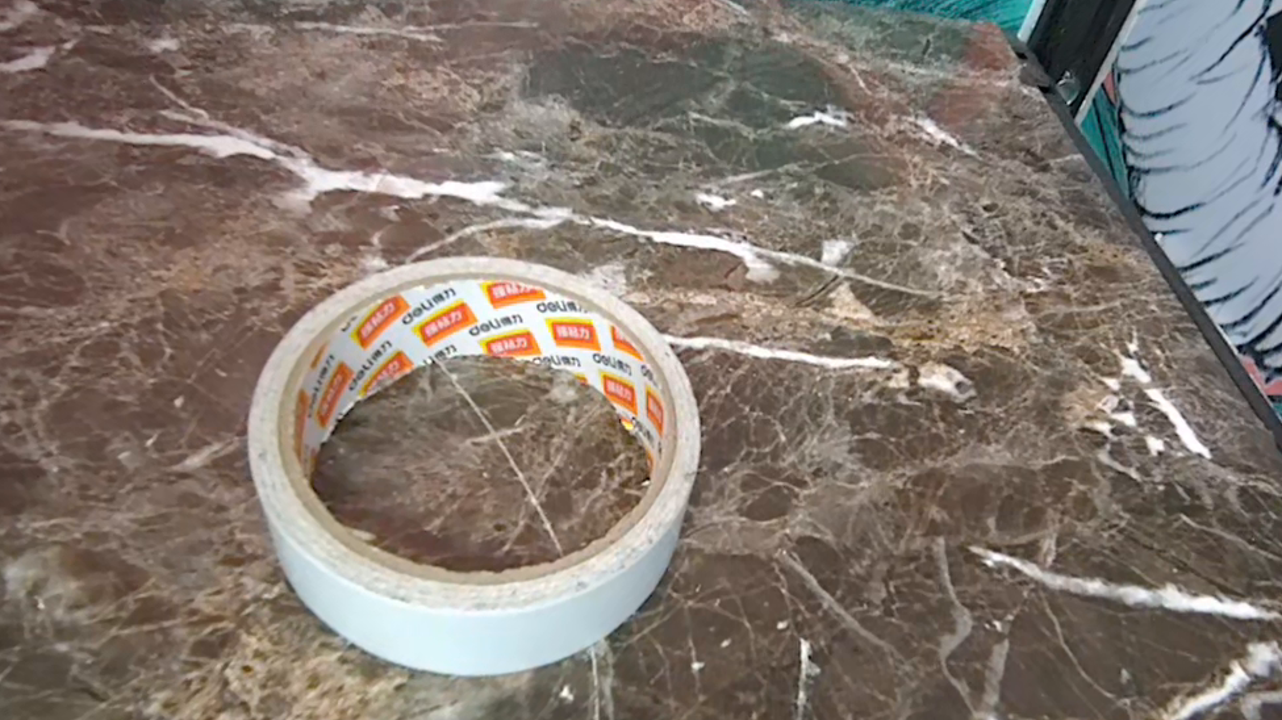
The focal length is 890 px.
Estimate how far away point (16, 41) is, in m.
0.267
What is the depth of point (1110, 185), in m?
0.346
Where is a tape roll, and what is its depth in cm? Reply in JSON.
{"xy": [451, 622], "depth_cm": 16.1}
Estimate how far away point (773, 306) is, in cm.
26.2
